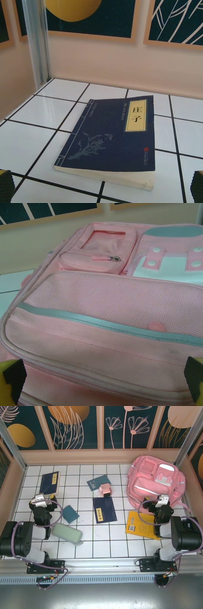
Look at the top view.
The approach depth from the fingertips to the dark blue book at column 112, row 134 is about 0.168 meters.
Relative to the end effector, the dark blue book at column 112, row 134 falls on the right.
